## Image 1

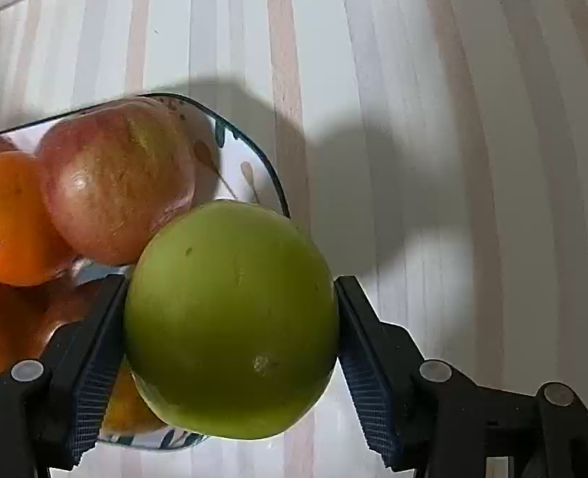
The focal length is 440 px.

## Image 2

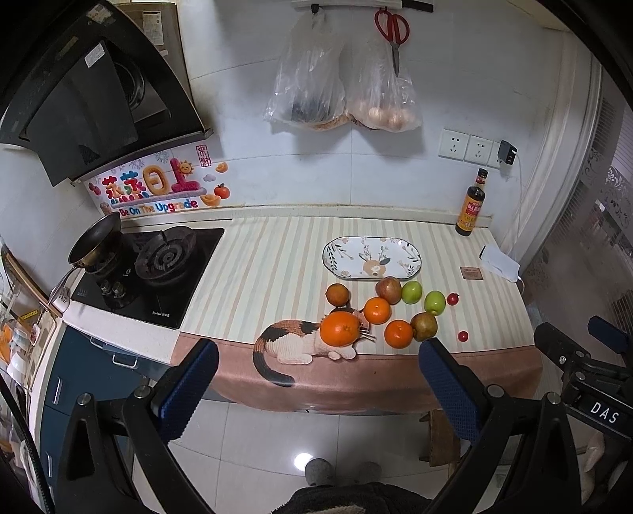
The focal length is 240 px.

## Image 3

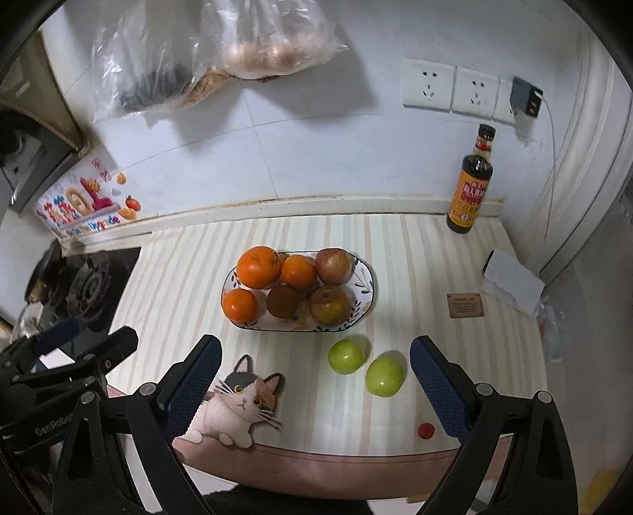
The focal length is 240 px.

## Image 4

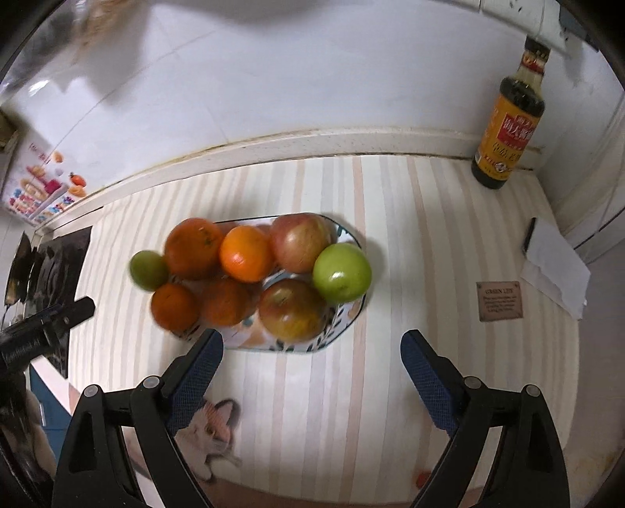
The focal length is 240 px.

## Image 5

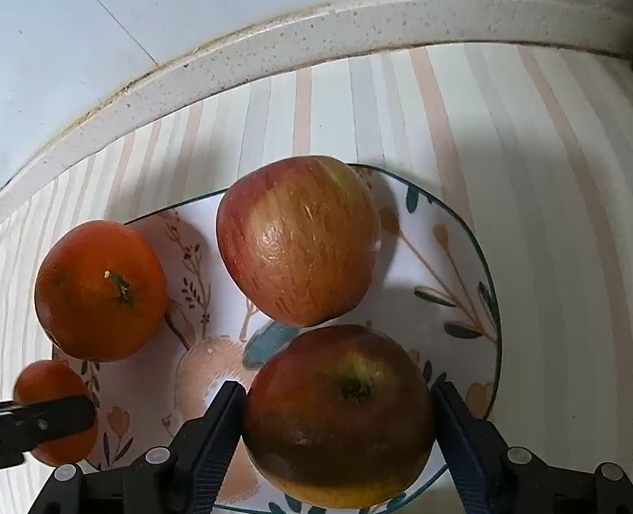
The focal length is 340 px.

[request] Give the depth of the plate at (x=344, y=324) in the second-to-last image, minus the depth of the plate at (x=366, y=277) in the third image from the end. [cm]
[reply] -18.6 centimeters
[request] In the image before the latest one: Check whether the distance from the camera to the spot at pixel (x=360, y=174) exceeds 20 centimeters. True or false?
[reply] True
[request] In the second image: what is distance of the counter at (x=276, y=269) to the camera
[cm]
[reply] 66.8 centimeters
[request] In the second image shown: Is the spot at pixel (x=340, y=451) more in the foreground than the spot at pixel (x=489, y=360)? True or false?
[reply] False
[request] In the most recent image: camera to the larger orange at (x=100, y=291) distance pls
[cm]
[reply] 13.3 centimeters
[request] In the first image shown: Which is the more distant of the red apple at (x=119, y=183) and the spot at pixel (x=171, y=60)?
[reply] The spot at pixel (x=171, y=60)
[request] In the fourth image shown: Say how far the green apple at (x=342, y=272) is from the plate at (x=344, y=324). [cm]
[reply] 5.7 centimeters
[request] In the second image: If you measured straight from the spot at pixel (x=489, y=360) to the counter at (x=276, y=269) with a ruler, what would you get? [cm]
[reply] 61.3 centimeters
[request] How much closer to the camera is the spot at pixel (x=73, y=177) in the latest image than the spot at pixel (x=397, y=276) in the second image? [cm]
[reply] 31.7 centimeters
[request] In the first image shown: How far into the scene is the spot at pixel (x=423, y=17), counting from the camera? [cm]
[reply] 18.7 centimeters
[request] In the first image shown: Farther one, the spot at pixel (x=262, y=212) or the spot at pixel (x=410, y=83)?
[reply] The spot at pixel (x=410, y=83)
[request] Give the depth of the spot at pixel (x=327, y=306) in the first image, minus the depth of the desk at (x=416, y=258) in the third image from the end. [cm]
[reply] -34.8 centimeters
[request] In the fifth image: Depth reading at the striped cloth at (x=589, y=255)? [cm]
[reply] 13.2 centimeters
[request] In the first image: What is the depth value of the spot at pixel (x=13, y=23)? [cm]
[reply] 24.5 centimeters
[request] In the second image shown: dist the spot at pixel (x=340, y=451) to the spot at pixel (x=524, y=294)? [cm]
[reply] 106.0 centimeters
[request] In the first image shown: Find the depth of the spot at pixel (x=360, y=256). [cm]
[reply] 18.4 centimeters
